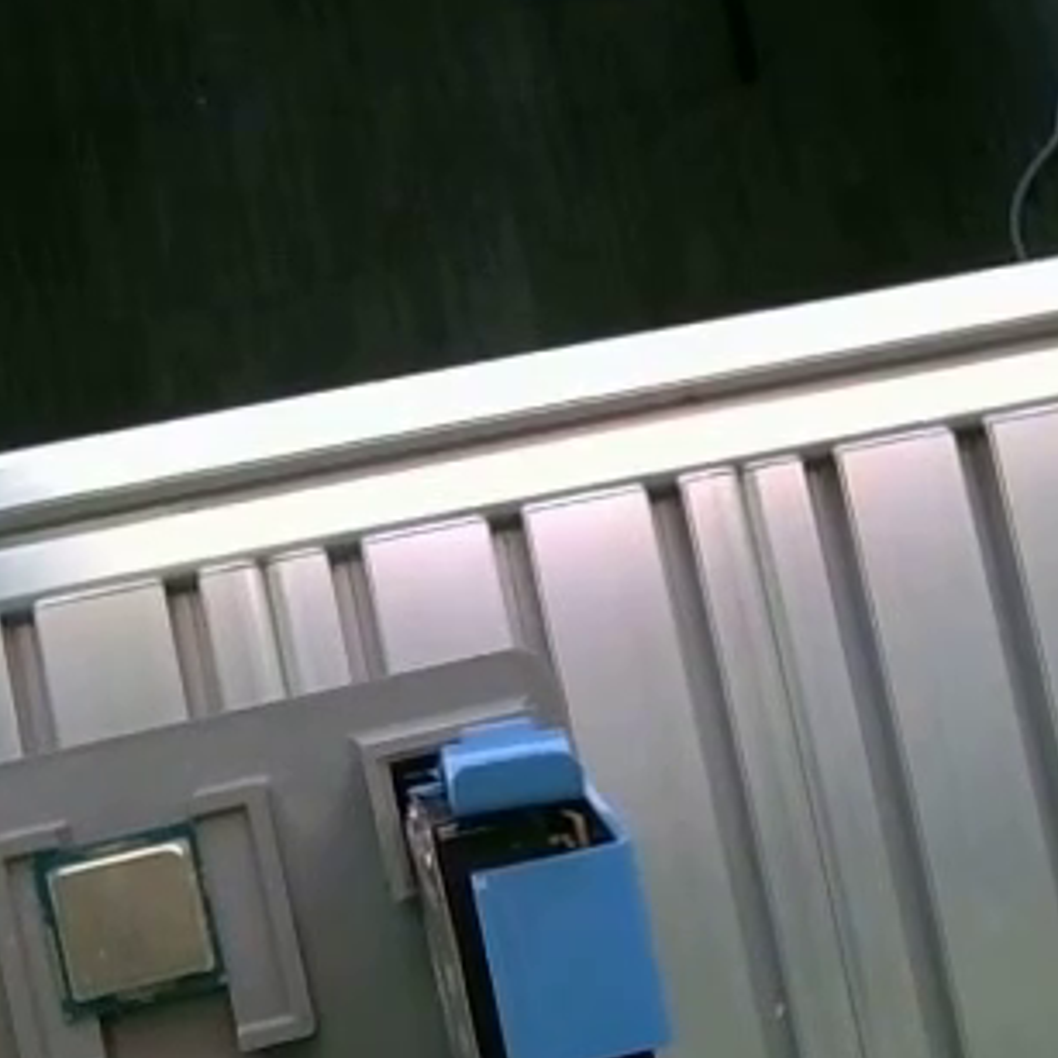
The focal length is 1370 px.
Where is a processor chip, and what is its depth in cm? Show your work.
Pixel: (129, 918)
Opposite edges: (111, 844), (147, 999)
Size in the image = √((147 − 111)² + (999 − 844)²) = 159 px
Physical size ≈ 3.5 cm
Depth = focal length × physical size / size in the image = 1370 × 3.5 / 159 = 30.2 cm
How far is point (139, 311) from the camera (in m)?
1.115
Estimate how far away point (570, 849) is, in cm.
17.2
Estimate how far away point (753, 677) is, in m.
0.334
